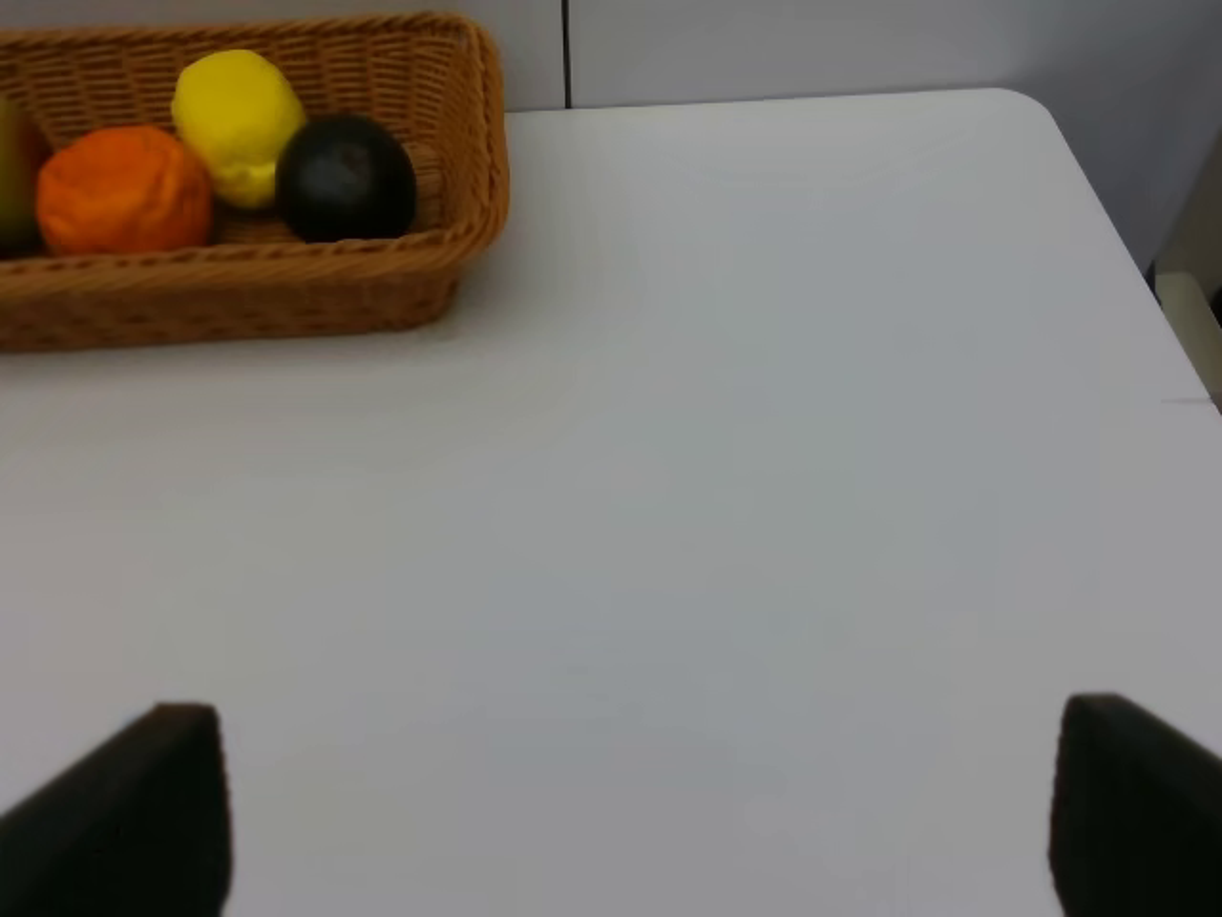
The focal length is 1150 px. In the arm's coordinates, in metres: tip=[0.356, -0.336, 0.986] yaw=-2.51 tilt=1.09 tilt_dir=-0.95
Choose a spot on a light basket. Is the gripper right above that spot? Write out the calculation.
Light basket: at (251, 287)
Going straight down, the gripper lands: below the picture
Gap right in the picture ≈ -0.144 m
Gap up in the picture ≈ 0.309 m
Picture right, in the arm's axes = (cos(yaw), sin(yaw)) = (cos(-2.51), sin(-2.51)) = (-0.807, -0.590)
Picture up, in the arm's axes = (-sin(yaw), cos(yaw)) = (0.590, -0.807)
Move = gap right · picture right + gap up · picture up = -0.144 · (-0.807, -0.590) + 0.309 · (0.590, -0.807) = (0.299, -0.164) m
New position = tip + move = (0.356, -0.336) + (0.299, -0.164) = (0.655, -0.500) m
Distance to move = √(0.299² + (-0.164)²) = 0.341 m
Lined up (within 0.02 m)? 0.341 ≥ 0.02, so no
